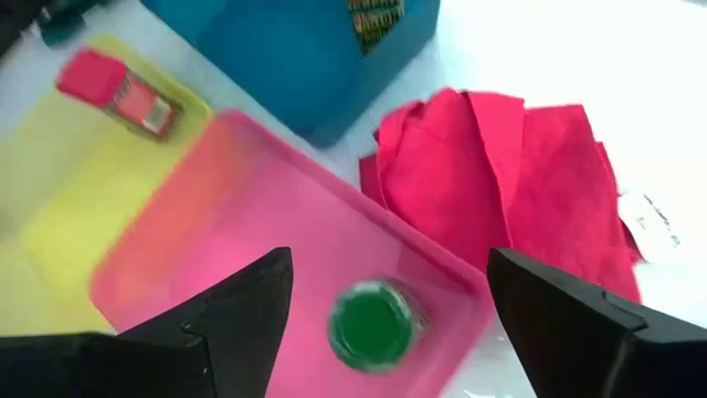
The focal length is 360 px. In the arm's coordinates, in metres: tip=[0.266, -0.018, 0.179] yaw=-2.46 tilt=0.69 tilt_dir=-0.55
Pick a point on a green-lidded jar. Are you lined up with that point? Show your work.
Green-lidded jar: at (370, 324)
Spot straight below the gripper: (435, 289)
Error right in the image ≈ -0.024 m
Error up in the image ≈ -0.022 m
Image right, in the arm's axes = (cos(yaw), sin(yaw)) = (cos(-2.46), sin(-2.46)) = (-0.777, -0.630)
Image up, in the arm's axes = (-sin(yaw), cos(yaw)) = (0.630, -0.777)
Move = error right × image right + error up × image up = -0.024 × (-0.777, -0.630) + (-0.022) × (0.630, -0.777) = (0.005, 0.032) m
Target = tip + move = (0.266, -0.018) + (0.005, 0.032) = (0.271, 0.014) m
Distance to move = √(0.005² + 0.032²) = 0.032 m
Lined up (within 0.02 m)? 0.032 ≥ 0.02, so no
